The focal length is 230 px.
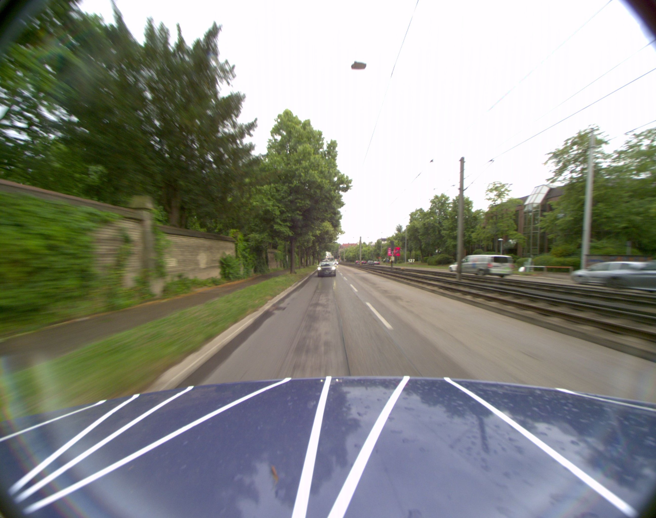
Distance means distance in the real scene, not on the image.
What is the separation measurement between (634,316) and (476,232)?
39119mm

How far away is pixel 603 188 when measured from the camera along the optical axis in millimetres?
21710

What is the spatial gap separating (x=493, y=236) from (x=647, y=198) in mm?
14711

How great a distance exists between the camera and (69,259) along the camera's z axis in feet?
15.9

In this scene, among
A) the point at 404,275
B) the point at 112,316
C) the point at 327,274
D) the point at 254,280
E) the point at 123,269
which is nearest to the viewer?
the point at 112,316

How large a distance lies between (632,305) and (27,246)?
53.9ft

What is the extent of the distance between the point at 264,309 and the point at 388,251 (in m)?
67.3

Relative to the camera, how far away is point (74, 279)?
5.29 meters

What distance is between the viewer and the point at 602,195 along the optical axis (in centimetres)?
2073

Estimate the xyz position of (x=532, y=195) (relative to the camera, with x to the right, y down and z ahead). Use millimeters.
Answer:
(31012, -10031, 35168)

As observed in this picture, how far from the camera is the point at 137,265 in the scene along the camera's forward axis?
7.28 m

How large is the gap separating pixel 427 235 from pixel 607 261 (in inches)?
1428

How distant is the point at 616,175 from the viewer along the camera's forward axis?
2123cm

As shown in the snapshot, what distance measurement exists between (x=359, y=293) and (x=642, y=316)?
859cm

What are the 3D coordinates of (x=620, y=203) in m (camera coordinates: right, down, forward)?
(28.31, -5.60, 22.38)

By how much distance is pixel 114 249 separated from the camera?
647cm

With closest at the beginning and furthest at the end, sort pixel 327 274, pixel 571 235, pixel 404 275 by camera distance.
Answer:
pixel 327 274 < pixel 404 275 < pixel 571 235

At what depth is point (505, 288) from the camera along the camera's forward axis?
11597 millimetres

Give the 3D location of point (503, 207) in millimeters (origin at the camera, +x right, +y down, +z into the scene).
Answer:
(25695, -7930, 33936)

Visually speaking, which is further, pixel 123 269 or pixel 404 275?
pixel 404 275

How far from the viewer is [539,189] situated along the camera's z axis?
34.5m

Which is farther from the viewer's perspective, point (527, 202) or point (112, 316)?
point (527, 202)

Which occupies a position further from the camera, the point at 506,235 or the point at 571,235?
the point at 506,235
